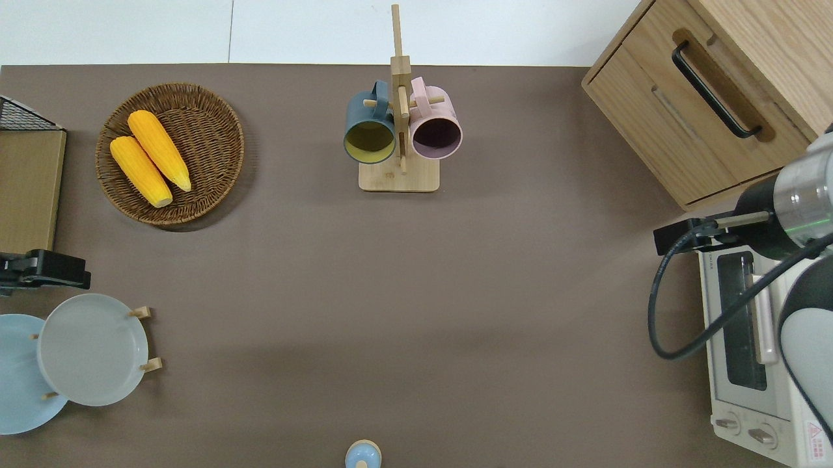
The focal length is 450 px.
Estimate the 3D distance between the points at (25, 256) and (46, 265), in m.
0.04
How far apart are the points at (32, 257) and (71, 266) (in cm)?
4.8
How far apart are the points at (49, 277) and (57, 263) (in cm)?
1.5
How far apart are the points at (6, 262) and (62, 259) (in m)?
0.04
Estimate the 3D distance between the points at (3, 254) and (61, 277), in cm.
5.1
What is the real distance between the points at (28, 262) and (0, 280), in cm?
4.2
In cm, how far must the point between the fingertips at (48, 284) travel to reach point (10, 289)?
4.3
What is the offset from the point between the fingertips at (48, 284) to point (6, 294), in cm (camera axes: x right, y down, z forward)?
-4.1, 1.0, -1.0
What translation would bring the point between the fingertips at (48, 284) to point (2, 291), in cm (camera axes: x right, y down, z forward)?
-4.1, 0.7, -1.4
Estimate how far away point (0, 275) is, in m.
0.44
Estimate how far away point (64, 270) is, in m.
0.47
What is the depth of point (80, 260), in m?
0.49
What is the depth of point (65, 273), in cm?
47.0
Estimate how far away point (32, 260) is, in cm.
44.2
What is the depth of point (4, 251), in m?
0.46
